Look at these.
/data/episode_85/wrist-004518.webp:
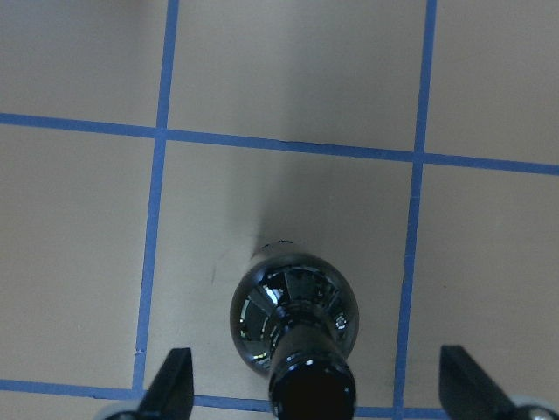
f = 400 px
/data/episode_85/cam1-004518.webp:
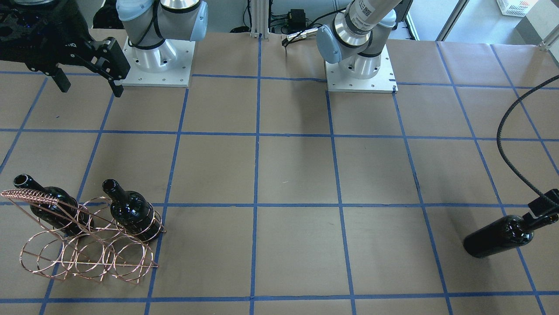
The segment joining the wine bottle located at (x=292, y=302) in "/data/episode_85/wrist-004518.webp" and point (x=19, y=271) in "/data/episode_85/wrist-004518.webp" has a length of 29.0 cm.
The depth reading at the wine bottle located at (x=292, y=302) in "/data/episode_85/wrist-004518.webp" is 20.4 cm.
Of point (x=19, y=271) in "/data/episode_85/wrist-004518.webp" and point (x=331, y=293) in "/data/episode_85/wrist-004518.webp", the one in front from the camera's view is point (x=331, y=293) in "/data/episode_85/wrist-004518.webp".
